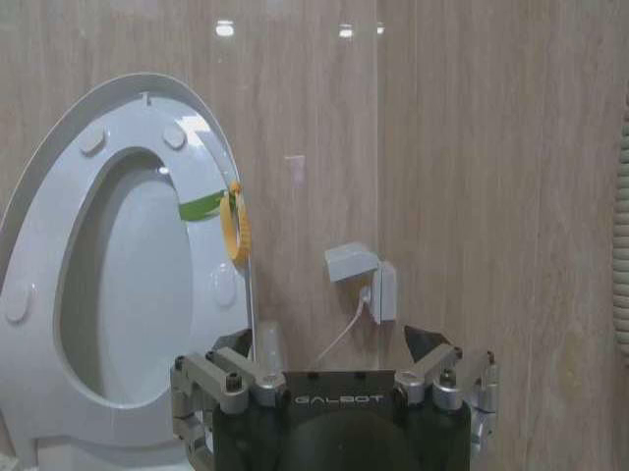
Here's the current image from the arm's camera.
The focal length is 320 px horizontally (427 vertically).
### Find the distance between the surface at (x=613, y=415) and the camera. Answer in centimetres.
Approximately 23.8 centimetres

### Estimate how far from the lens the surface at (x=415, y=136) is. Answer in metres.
Approximately 0.602 metres

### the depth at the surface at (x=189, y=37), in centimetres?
Approximately 75.4 centimetres

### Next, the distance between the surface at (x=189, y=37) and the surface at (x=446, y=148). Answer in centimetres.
Approximately 62.7 centimetres

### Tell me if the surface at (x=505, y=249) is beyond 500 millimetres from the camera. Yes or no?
No

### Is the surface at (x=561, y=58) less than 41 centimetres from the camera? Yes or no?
Yes

